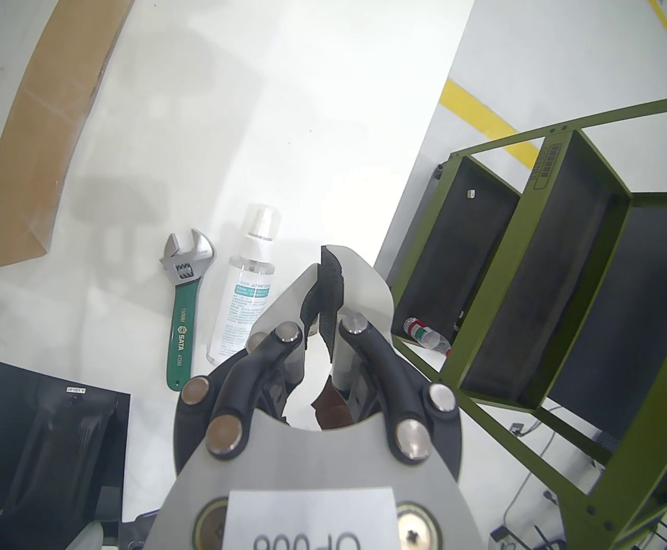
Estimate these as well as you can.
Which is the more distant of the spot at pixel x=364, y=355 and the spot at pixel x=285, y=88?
the spot at pixel x=285, y=88
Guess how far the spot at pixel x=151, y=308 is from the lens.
about 8.9 inches
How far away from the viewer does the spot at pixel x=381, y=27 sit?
about 8.8 inches
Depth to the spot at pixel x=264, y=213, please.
about 8.8 inches
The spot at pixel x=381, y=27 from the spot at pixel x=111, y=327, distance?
about 14.8 inches
